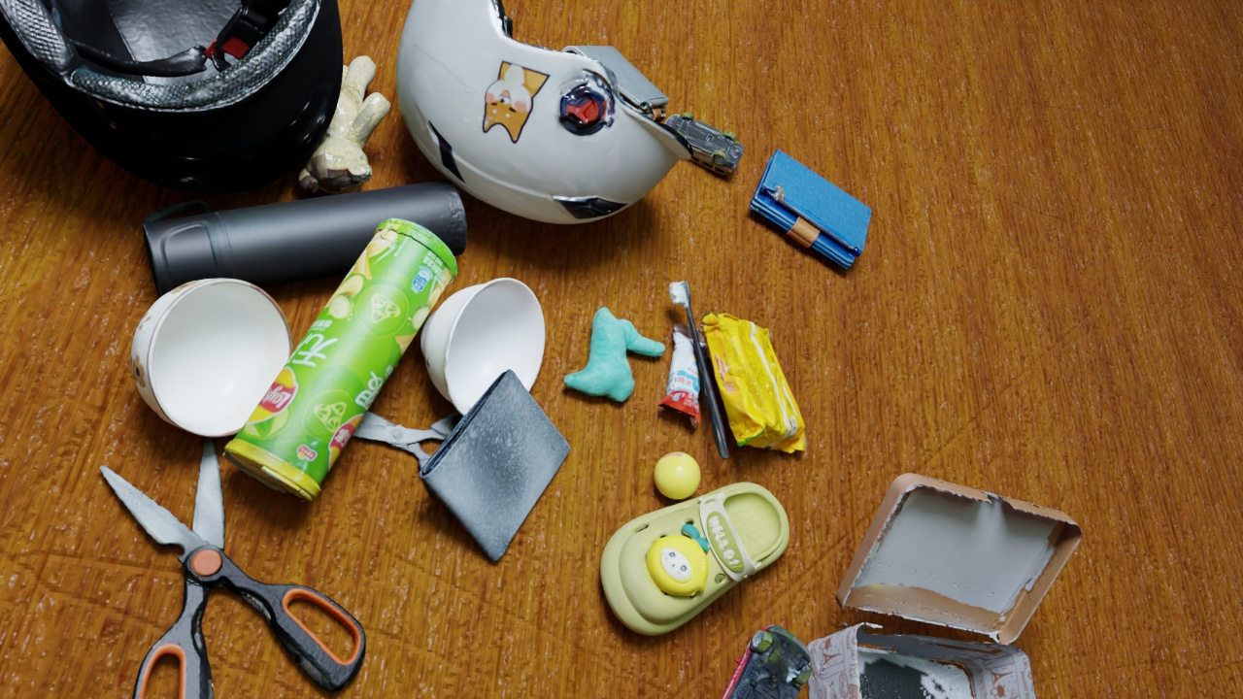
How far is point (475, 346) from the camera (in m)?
0.697
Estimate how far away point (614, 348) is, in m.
0.792
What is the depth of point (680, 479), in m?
0.744
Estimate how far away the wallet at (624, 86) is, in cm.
93.4
